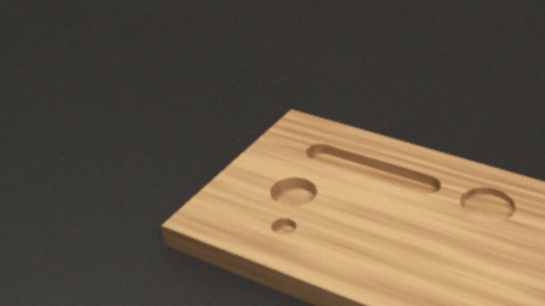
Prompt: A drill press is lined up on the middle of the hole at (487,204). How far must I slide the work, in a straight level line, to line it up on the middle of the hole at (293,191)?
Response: 9.8 centimetres

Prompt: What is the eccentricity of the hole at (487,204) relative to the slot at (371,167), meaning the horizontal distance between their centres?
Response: 6.5 centimetres

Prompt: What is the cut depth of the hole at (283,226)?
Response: 0.5 centimetres

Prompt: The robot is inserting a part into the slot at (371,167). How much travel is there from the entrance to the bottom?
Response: 0.6 centimetres

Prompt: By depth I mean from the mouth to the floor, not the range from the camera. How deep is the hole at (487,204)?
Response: 0.4 centimetres

